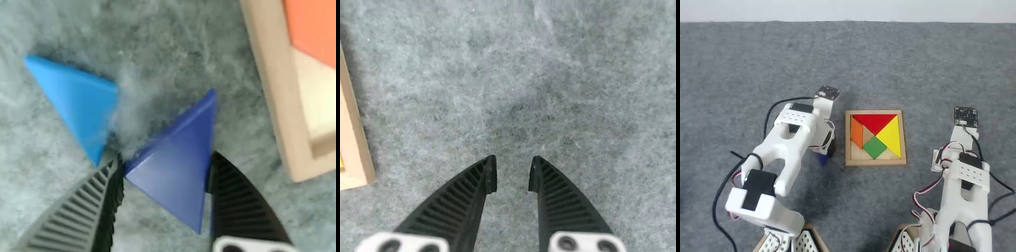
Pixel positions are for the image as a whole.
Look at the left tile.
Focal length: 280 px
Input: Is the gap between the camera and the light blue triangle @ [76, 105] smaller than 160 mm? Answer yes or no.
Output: Yes
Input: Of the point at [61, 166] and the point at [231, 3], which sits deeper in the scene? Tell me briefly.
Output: I think the point at [61, 166].
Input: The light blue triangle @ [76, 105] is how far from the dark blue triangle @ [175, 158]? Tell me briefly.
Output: The distance is about 42 mm.
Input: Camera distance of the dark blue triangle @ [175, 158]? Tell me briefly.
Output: About 110 mm from the camera.
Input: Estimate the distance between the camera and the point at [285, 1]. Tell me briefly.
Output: The camera is 92 mm from the point at [285, 1].
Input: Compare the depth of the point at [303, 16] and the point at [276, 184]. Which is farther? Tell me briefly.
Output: The point at [276, 184] is further.
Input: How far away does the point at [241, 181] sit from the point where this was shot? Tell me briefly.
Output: Looks like 105 mm.
